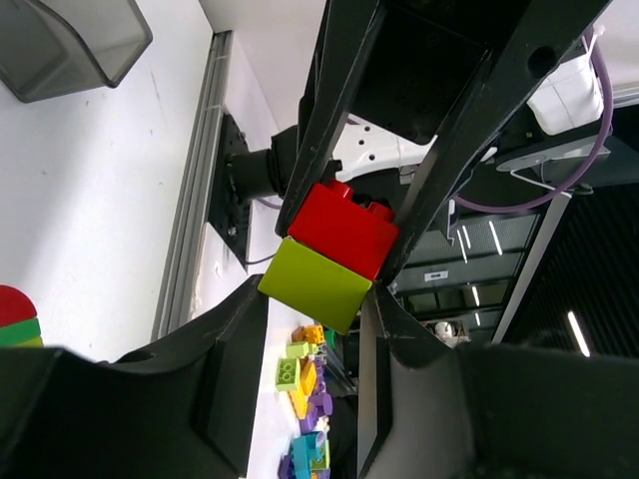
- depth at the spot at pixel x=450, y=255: 4.5 meters
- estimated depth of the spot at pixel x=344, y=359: 1.0 meters
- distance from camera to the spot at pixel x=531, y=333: 4.3 meters
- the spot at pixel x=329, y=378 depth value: 1.0 meters
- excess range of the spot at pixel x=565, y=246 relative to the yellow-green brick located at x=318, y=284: 3.6 meters
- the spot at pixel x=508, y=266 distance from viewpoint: 4.4 meters
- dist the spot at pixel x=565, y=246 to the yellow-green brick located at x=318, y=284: 4.3 meters
